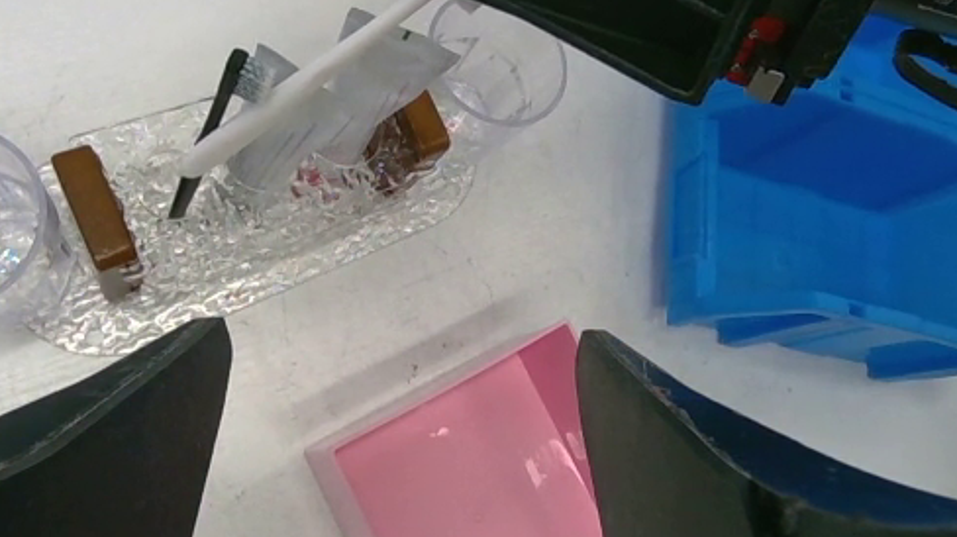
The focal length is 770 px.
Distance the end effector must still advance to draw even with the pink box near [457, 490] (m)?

0.095 meters

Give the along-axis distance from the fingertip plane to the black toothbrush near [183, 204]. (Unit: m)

0.176 meters

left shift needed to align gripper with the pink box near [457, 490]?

nope

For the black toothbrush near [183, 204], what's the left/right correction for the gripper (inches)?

4.6 inches left

